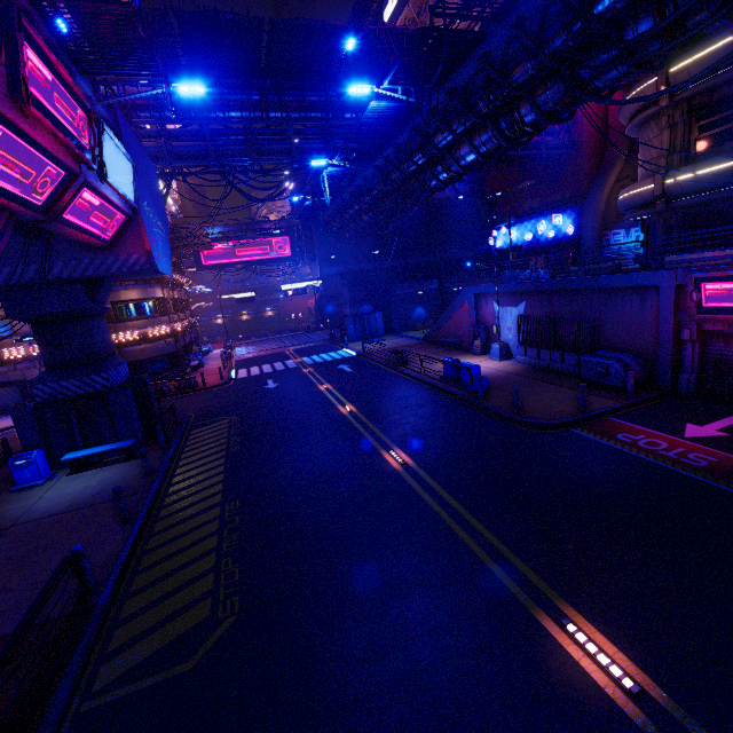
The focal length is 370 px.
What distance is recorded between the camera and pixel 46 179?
8531mm

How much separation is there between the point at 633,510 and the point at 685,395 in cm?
875

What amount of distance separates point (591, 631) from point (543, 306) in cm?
1711

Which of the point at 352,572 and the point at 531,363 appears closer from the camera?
the point at 352,572

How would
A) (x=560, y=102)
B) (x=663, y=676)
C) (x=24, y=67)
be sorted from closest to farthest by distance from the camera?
(x=663, y=676)
(x=24, y=67)
(x=560, y=102)

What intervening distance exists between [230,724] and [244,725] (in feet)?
0.70

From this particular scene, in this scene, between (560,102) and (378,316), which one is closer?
(560,102)

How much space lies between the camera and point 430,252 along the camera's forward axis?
4131cm

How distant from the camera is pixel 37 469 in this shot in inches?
544

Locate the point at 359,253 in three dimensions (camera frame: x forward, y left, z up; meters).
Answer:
(37.38, 0.76, 11.50)

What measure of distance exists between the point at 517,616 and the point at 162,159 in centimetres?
2679

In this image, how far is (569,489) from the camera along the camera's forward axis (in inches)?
373

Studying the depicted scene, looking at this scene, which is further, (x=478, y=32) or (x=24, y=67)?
(x=478, y=32)

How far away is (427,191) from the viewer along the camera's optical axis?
67.0 ft

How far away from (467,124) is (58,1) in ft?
41.4

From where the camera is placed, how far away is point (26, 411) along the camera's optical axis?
14.4 m

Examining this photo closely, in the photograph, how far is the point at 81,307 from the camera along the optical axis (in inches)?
584

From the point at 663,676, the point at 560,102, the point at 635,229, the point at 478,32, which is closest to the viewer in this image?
the point at 663,676

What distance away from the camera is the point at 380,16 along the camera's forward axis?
174 ft

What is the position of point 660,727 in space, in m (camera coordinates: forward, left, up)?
(4.56, -3.65, -4.49)

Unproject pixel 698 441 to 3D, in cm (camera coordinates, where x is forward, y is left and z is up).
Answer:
(1091, -987, -223)

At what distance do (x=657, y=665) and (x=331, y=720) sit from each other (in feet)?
15.4

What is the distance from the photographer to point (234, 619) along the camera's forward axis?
6.98 metres
